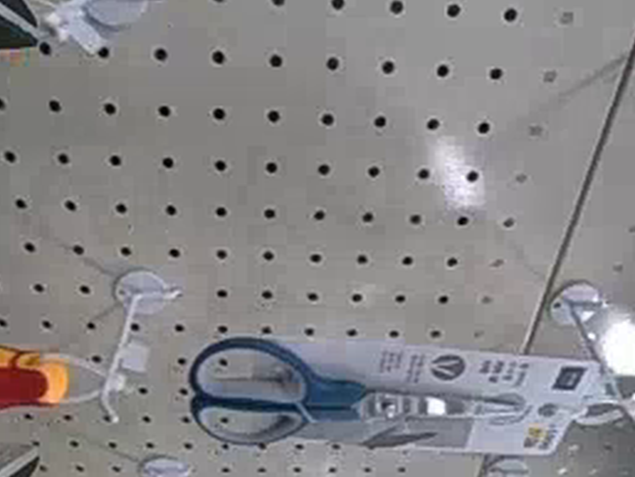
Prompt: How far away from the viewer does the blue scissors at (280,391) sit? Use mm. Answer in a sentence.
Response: The blue scissors at (280,391) is at a depth of 269 millimetres.

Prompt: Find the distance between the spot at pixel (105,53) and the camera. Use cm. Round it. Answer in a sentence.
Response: Measured from the camera, the spot at pixel (105,53) is 27 centimetres away.

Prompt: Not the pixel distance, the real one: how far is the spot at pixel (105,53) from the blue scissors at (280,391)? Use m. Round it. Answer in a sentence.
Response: The Euclidean distance from the spot at pixel (105,53) to the blue scissors at (280,391) measures 0.19 metres.

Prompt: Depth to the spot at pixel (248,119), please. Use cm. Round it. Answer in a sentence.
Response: The estimated depth of the spot at pixel (248,119) from the camera is 29 centimetres.

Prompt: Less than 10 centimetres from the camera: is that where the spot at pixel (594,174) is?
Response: Nope

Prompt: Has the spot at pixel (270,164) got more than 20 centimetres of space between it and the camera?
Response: Yep

